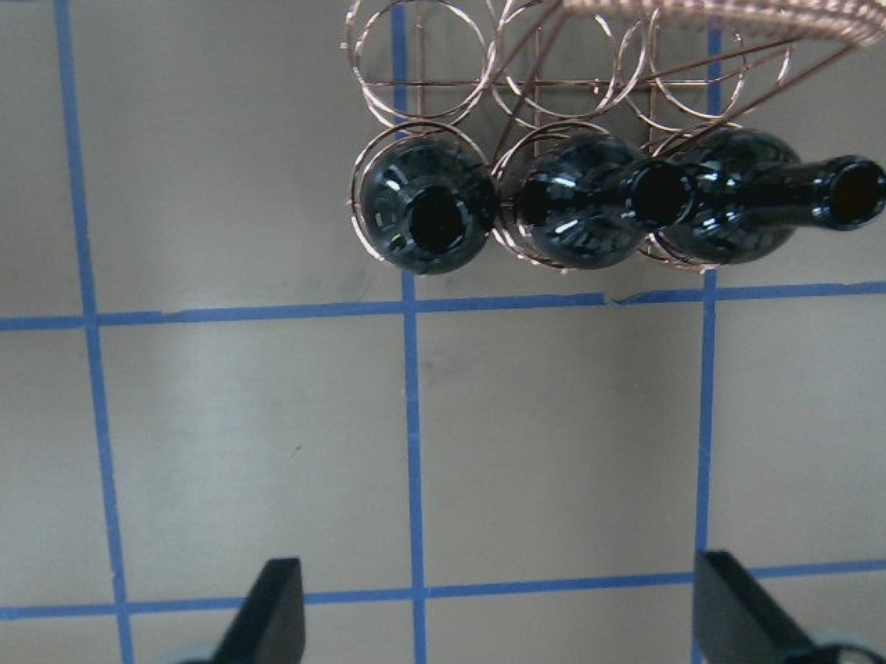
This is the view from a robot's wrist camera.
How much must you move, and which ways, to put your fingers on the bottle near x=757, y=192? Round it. 13cm to the right, 11cm up, 15cm forward
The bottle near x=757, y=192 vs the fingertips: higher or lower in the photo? higher
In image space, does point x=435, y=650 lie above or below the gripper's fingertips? below
